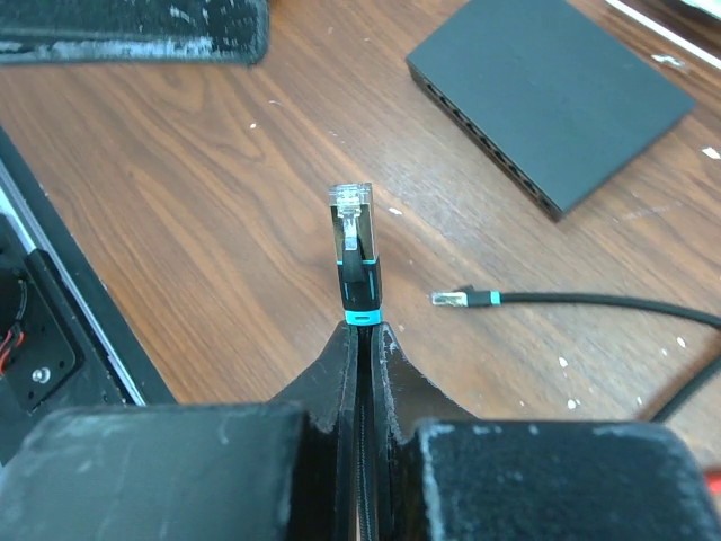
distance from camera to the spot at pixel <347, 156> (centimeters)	34.5
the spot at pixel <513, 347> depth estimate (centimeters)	28.7
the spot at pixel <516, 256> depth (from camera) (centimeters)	29.6
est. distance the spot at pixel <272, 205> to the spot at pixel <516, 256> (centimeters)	19.2
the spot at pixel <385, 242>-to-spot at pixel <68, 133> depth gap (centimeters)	11.7
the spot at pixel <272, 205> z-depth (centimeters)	35.7
